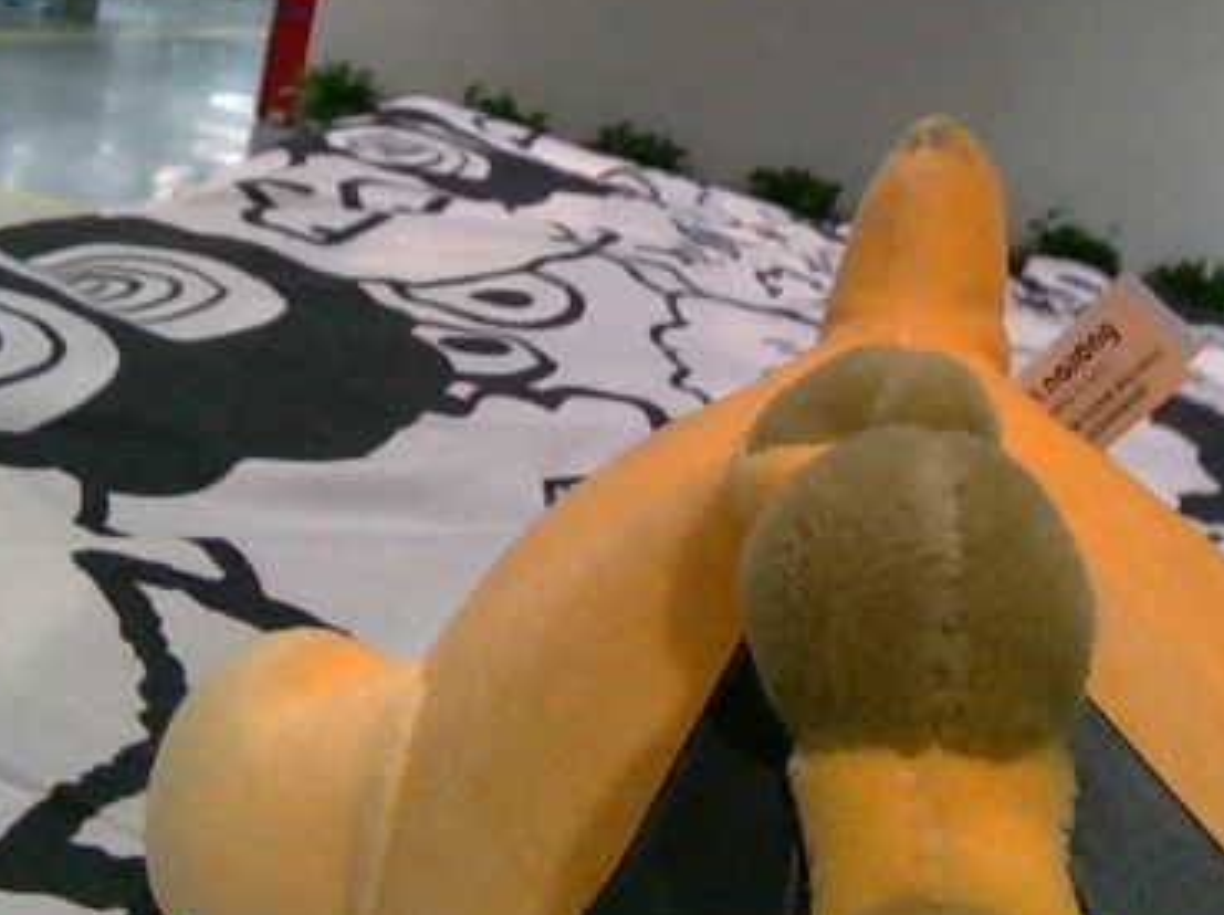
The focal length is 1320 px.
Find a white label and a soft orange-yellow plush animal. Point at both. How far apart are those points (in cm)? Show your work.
White label: at (1106, 372), depth ≈ 21.9 cm
Soft orange-yellow plush animal: at (383, 833), depth ≈ 13.7 cm
Difference in the image plane ≈ 10.6 cm
Depth difference = 21.9 − 13.7 = 8.2 cm
Distance = √(difference in the image plane² + depth difference²) = √(10.6² + 8.2²) = 13.4 cm
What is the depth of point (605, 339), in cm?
65.3
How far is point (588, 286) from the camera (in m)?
0.742
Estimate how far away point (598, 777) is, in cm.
11.2
